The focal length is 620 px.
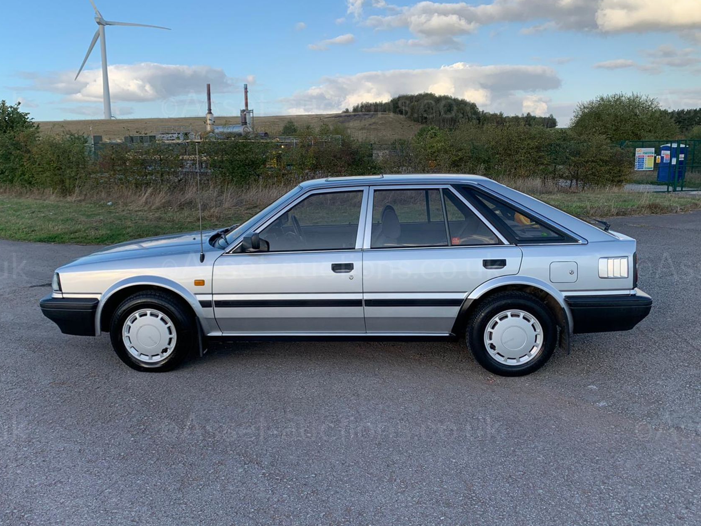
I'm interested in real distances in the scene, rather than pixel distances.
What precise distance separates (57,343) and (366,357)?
297cm

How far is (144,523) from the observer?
299cm

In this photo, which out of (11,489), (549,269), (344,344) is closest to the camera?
(11,489)

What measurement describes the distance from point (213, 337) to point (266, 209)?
1198 millimetres

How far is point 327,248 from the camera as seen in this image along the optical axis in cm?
495

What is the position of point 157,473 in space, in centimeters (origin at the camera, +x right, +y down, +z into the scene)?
(-108, 118, 345)

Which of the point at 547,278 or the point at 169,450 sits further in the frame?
the point at 547,278

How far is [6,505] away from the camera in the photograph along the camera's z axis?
3125 millimetres

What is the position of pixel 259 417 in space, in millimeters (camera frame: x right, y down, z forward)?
(-618, 1048, 4202)

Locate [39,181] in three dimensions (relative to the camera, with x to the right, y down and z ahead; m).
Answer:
(-10.09, -2.65, 19.93)

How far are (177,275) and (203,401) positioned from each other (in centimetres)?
104

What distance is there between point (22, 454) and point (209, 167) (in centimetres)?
1461

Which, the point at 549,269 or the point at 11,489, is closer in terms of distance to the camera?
the point at 11,489

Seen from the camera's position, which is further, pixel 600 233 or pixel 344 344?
pixel 344 344

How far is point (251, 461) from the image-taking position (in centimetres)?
360

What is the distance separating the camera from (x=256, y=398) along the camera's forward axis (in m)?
4.54

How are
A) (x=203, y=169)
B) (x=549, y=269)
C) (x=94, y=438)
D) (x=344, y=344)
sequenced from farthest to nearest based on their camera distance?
(x=203, y=169) > (x=344, y=344) > (x=549, y=269) > (x=94, y=438)

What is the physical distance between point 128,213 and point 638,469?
13824 mm

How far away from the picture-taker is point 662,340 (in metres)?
5.82

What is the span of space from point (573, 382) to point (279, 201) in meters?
2.71

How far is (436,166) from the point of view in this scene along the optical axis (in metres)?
19.1

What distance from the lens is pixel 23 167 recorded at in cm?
2057

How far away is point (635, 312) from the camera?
4.80 metres
